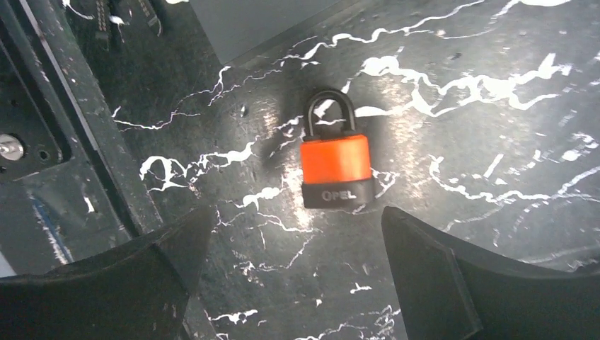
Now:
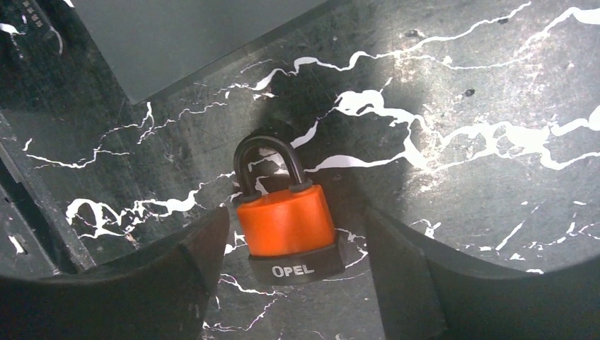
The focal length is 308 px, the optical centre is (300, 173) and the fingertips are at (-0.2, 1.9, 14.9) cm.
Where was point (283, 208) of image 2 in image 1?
[337, 146]
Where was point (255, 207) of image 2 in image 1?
[316, 144]
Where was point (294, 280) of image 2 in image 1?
[338, 205]
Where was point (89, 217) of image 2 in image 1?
[160, 171]
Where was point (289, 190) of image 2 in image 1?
[340, 134]
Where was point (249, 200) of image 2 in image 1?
[311, 139]
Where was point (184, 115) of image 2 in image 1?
[247, 81]
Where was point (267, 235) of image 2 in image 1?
[322, 166]
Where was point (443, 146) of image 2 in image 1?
[441, 96]
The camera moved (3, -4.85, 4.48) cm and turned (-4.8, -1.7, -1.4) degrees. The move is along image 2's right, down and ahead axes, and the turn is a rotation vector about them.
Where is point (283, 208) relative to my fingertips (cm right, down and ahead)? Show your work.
In image 1: (337, 146)
Lens distortion: small
Corrected for the turn = (337, 146) rotated by (4.8, 1.7, 1.4) degrees = (348, 121)
Shift in y = 121 - 208 = -87 px
Pixels from centre = 121 - 173 = -52 px
Depth = (focal length * move down - pixels from centre * move ahead) / shift = (308 * (-4.85) - (-52) * 4.48) / (-87) = (-1493.8 - (-232.96)) / (-87) = -1260.84 / (-87) = 14.5 cm
Right of the camera = (x - centre x) * depth / focal length = (283 - 300) * 14.5 / 308 = -0.8 cm
Down from the camera = (y - centre y) * depth / focal length = (208 - 173) * 14.5 / 308 = 1.6 cm
Offset = (right, down, depth) - fingertips = (-0.8, 1.6, 14.5) - (-0.2, 1.9, 14.9) = (-0.6, -0.3, -0.4) cm
Is that point where the fingertips would close? yes
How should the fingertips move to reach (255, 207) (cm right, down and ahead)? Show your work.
In image 1: (316, 144)
Lens distortion: small
Corrected for the turn = (316, 144) rotated by (4.8, 1.7, 1.4) degrees = (326, 118)
Shift in y = 118 - 207 = -89 px
Pixels from centre = 118 - 173 = -55 px
Depth = (focal length * move down - pixels from centre * move ahead) / shift = (308 * (-4.85) - (-55) * 4.48) / (-89) = (-1493.8 - (-246.4)) / (-89) = -1247.4 / (-89) = 14.0 cm
Right of the camera = (x - centre x) * depth / focal length = (255 - 300) * 14.0 / 308 = -2.0 cm
Down from the camera = (y - centre y) * depth / focal length = (207 - 173) * 14.0 / 308 = 1.5 cm
Offset = (right, down, depth) - fingertips = (-2.0, 1.5, 14.0) - (-0.2, 1.9, 14.9) = (-1.8, -0.4, -0.9) cm
Is that point where the fingertips would close? yes
